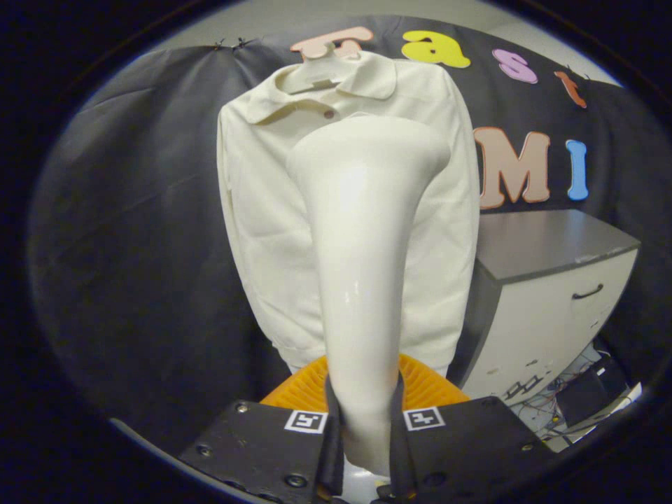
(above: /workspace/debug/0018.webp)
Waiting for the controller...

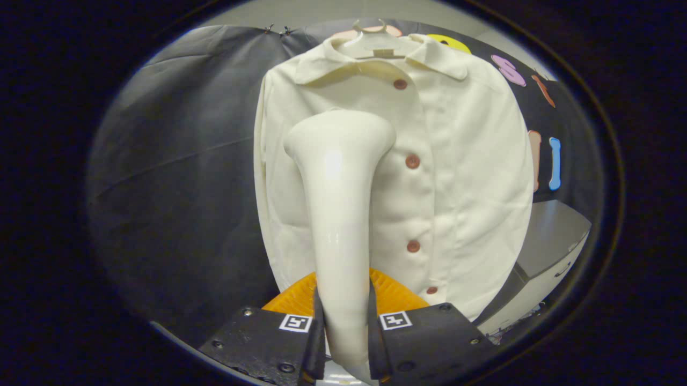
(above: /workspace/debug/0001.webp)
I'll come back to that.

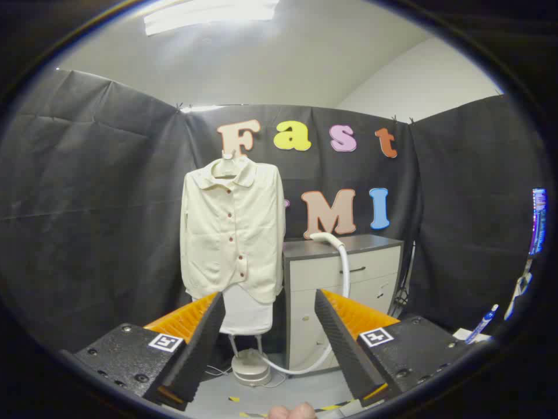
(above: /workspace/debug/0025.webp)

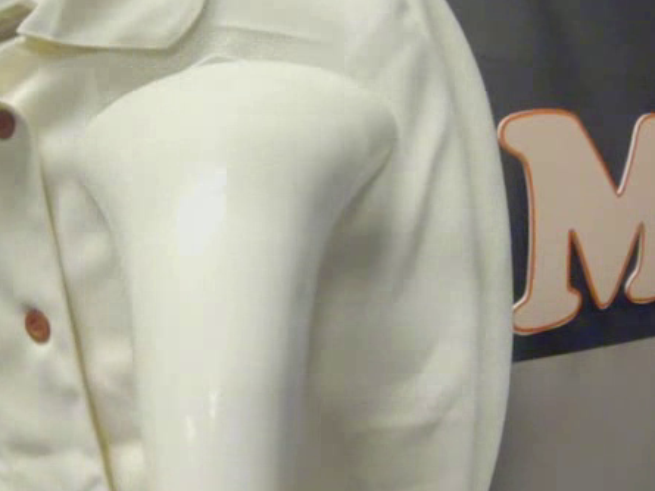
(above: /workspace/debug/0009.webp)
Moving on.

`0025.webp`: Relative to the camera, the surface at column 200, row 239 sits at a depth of 679 millimeters.
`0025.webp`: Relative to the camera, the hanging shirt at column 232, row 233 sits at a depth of 689 millimeters.
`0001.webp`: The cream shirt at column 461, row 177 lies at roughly 158 millimeters from the camera.
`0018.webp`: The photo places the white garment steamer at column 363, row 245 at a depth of 92 millimeters.
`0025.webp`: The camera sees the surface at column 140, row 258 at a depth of 622 millimeters.
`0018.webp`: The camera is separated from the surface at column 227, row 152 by 310 millimeters.
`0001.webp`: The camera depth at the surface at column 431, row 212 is 170 millimeters.
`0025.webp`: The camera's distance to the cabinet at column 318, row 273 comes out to 662 millimeters.
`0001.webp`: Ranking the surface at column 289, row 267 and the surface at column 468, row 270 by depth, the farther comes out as the surface at column 289, row 267.
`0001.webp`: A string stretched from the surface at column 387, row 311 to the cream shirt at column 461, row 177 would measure 161 millimeters.
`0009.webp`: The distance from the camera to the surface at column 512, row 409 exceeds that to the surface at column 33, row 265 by 200 millimeters.
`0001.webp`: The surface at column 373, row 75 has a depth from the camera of 152 millimeters.
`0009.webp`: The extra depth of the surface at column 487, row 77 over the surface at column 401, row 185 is 367 millimeters.
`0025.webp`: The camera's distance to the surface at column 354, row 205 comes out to 1143 millimeters.
